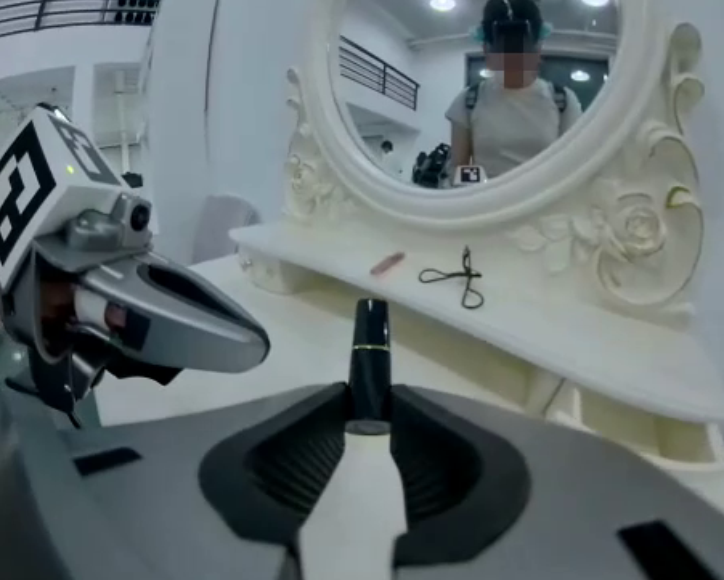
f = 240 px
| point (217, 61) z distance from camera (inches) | 25.3 |
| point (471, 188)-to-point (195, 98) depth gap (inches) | 18.9 |
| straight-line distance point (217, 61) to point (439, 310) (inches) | 47.5 |
